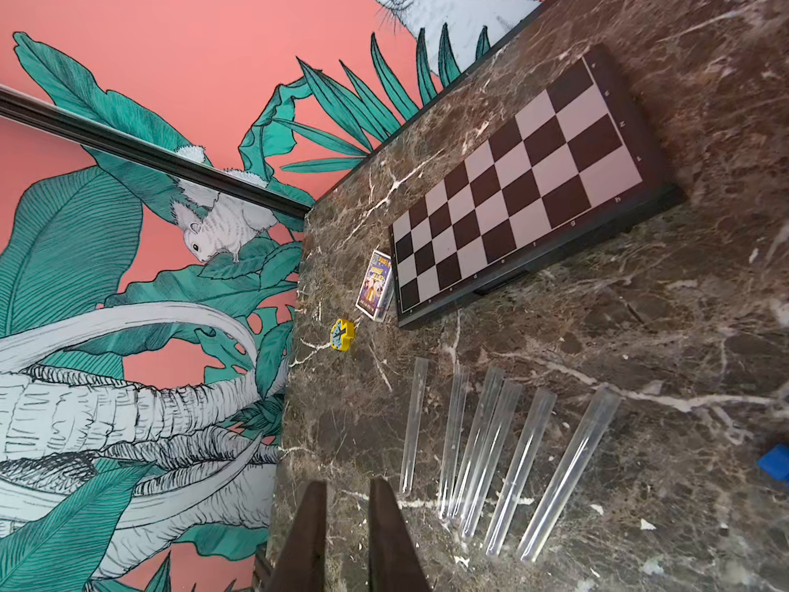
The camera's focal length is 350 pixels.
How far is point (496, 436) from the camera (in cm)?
32.4
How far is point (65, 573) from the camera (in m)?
0.568
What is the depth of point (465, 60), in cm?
48.3
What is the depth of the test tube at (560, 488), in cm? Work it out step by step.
Physical size ≈ 15.1 cm
Opposite edges: (523, 560), (611, 391)
Size in the image = √((611 − 523)² + (560 − 391)²) = 191 px
Distance = focal length × physical size / size in the image = 350 × 15.1 / 191 = 27.7 cm
